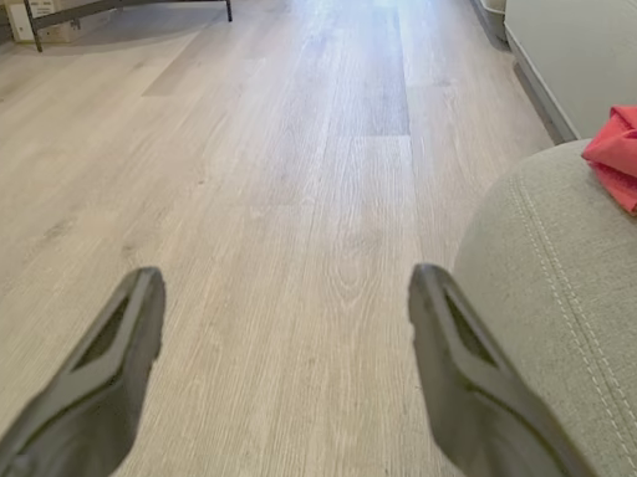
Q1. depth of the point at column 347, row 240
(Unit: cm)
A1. Around 103 centimeters

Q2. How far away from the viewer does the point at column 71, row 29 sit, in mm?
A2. Around 2194 millimeters

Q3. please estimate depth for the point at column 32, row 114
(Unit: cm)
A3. Around 162 centimeters

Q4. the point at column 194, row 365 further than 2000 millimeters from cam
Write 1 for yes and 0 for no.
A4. 0

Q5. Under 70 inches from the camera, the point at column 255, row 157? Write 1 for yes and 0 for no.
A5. 1

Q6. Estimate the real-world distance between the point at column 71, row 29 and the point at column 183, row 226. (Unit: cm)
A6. Around 150 centimeters

